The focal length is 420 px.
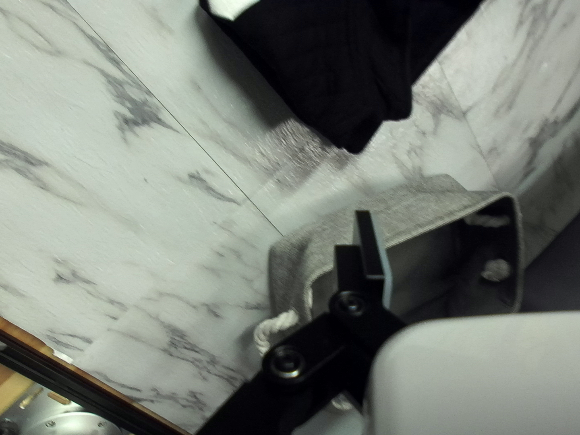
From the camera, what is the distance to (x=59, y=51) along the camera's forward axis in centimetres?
40.2

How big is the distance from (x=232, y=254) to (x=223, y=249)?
14mm

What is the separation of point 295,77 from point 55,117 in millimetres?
231

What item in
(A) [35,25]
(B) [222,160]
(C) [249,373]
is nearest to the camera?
(A) [35,25]

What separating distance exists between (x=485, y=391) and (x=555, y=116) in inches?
29.17

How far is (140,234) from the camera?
1.578 feet

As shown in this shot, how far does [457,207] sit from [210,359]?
0.37 meters

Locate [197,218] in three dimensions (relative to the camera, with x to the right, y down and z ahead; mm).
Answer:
(-106, 1, 499)

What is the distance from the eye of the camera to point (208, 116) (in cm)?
46.7

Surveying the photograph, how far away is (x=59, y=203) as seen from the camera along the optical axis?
0.44 m

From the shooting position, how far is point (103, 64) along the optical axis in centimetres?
41.8

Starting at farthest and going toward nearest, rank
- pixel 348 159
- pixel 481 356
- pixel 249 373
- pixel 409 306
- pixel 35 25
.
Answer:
1. pixel 409 306
2. pixel 249 373
3. pixel 348 159
4. pixel 35 25
5. pixel 481 356

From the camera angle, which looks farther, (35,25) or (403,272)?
(403,272)

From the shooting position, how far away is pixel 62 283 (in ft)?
1.53

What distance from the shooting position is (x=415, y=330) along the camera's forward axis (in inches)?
3.08

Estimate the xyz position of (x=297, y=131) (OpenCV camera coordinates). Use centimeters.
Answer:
(1.0, -10.3, 50.9)

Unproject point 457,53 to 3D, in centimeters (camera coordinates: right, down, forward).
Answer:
(22.5, -21.9, 55.8)

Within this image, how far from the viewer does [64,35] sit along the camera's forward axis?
1.311 ft

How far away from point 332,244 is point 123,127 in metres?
0.25

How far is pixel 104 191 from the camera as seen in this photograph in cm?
45.4

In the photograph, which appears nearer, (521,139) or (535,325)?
(535,325)

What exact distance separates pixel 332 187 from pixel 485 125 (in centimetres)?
26.1
